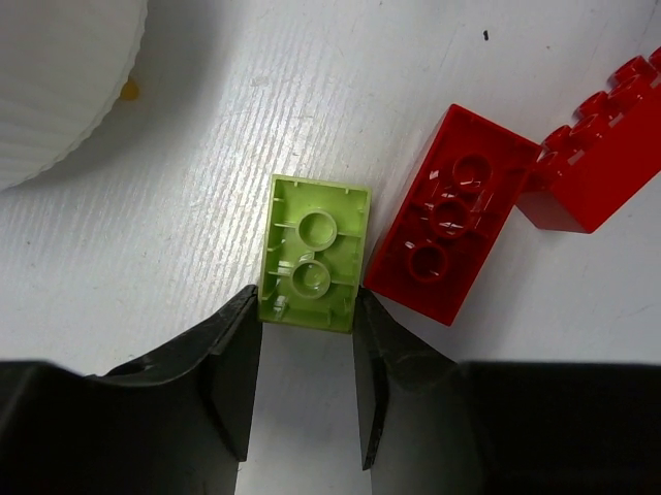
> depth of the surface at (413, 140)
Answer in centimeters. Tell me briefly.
About 14.7 centimetres.
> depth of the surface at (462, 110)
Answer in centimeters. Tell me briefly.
About 12.4 centimetres.
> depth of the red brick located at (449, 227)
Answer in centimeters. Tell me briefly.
About 13.0 centimetres.
